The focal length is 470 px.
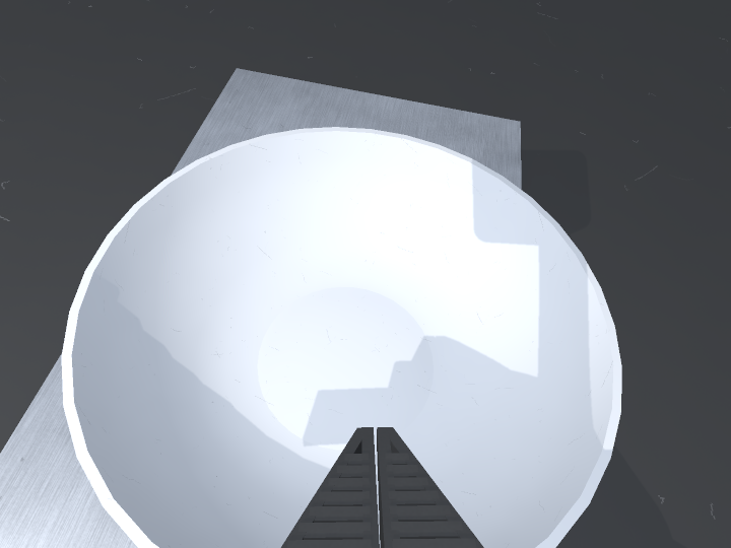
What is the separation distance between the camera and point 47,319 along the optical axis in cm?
22.1

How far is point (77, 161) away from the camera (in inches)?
10.99

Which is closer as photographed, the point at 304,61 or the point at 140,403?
the point at 140,403

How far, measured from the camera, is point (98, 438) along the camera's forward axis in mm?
144

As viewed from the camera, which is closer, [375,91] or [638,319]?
[638,319]

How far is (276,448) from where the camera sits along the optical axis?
0.624 feet

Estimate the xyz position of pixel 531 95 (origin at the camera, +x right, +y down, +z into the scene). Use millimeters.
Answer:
(125, -135, 359)

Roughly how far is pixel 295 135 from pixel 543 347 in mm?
146

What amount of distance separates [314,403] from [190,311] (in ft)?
0.220

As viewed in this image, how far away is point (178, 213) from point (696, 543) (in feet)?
0.828

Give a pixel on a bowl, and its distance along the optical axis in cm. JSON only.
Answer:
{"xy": [335, 337], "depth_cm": 22.2}

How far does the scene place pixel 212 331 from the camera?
0.211 m

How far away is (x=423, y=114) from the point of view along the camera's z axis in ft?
1.090

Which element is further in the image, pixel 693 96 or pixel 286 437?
pixel 693 96

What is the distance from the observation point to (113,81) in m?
0.325

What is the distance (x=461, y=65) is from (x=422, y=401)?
0.280m

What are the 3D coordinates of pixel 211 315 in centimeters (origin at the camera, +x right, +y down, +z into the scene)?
(-6.9, 1.8, 21.3)

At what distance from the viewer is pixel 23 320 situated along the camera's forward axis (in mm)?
219
